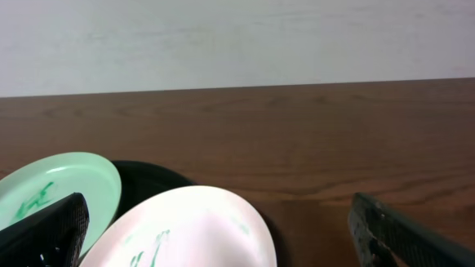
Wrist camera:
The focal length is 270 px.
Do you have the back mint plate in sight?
yes
